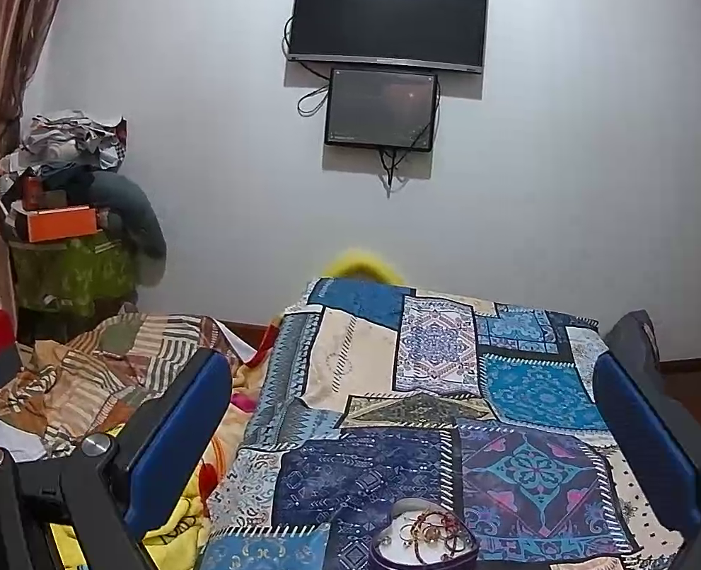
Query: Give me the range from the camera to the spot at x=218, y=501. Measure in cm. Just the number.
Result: 49.6
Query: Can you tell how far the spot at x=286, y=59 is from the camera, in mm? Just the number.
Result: 1505
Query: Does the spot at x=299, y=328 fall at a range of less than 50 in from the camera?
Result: Yep
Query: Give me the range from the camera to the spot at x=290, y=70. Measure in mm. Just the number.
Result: 1516
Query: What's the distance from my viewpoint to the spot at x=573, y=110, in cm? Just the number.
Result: 143.8
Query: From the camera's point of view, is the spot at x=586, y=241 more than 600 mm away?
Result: Yep
